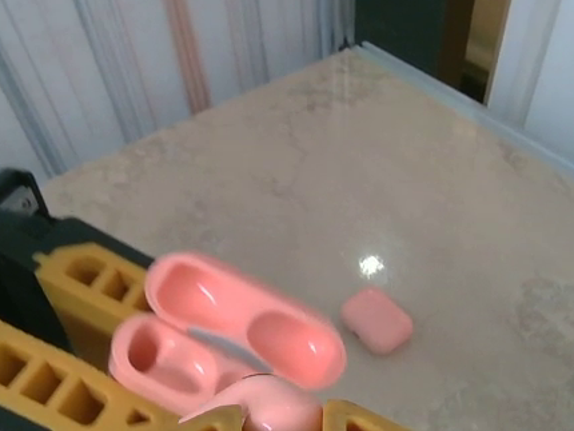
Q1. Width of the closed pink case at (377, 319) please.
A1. 59 mm.

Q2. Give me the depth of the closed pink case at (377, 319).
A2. 448 mm.

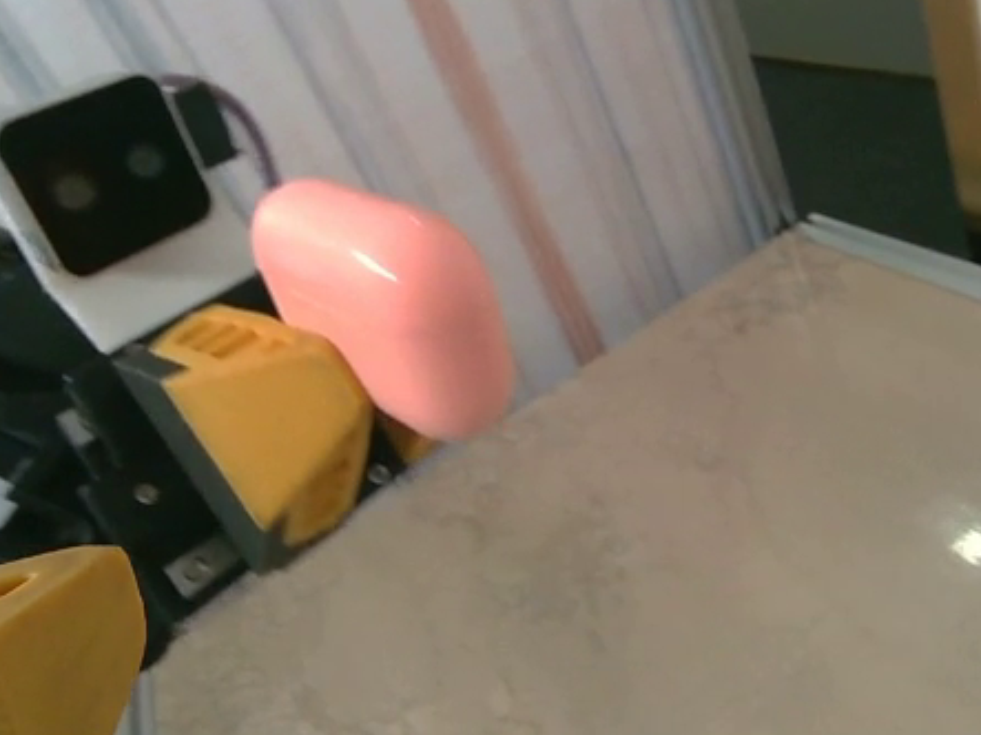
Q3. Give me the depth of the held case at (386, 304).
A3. 140 mm.

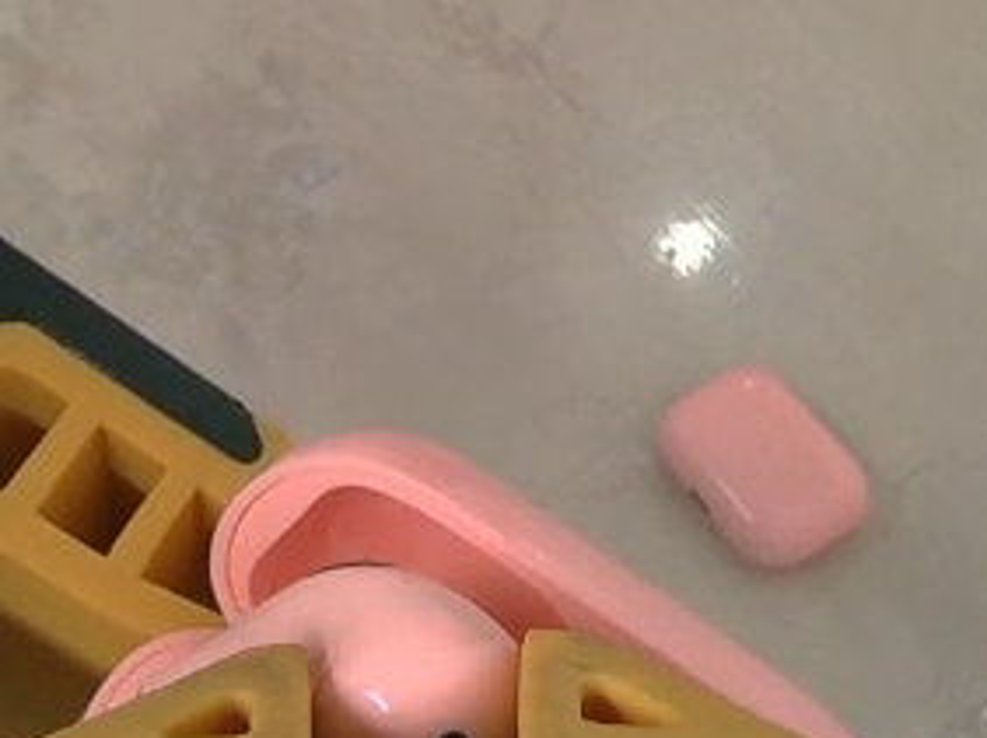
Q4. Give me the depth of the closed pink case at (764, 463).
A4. 404 mm.

